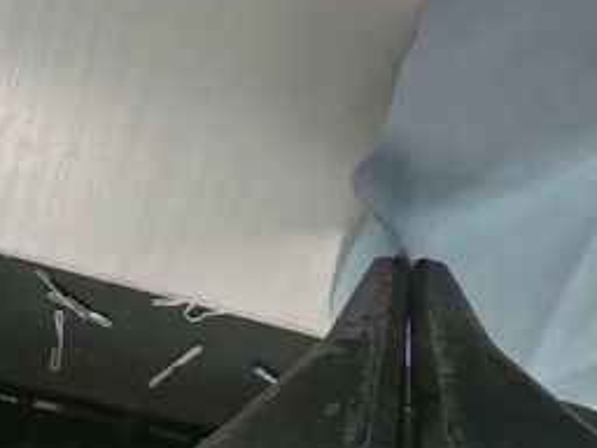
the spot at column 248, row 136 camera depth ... 153 millimeters
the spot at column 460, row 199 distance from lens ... 159 millimeters
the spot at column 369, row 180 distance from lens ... 157 millimeters
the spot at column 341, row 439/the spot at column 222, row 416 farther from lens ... The spot at column 222, row 416
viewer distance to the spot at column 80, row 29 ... 143 millimeters
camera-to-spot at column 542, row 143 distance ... 156 millimeters
